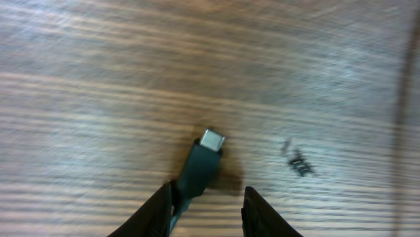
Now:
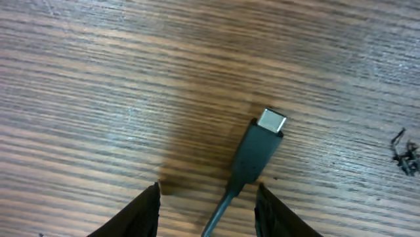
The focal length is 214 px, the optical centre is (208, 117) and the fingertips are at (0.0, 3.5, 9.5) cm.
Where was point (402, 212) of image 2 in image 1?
[308, 207]
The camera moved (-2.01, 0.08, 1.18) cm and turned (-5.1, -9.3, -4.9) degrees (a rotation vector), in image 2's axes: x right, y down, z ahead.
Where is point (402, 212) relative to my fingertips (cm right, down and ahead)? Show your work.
Match in image 1: (308, 207)
Lens distortion: small
Corrected for the turn = (308, 207) rotated by (5.1, 9.3, 4.9) degrees = (341, 202)
Disparity in x = 341 - 402 = -61 px
Pixels from centre = 341 - 208 = 133 px
Depth = (focal length * move right - pixels from centre * move ahead) / disparity = (214 * (-2.01) - 133 * 1.18) / (-61) = (-430.14 - 156.94) / (-61) = -587.08 / (-61) = 9.6 cm
Right of the camera ~ 8.9 cm
Down from the camera ~ 4.3 cm
Offset = (right, down, depth) - fingertips = (8.9, 4.3, 9.6) - (0.0, 3.5, 9.5) = (8.9, 0.8, 0.1) cm
Between the fingers? no
